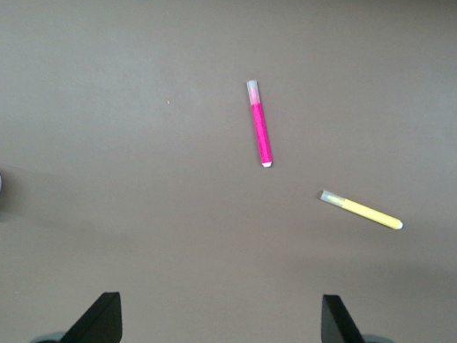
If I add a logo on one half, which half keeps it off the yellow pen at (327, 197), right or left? left
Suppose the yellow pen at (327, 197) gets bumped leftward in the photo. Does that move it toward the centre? yes
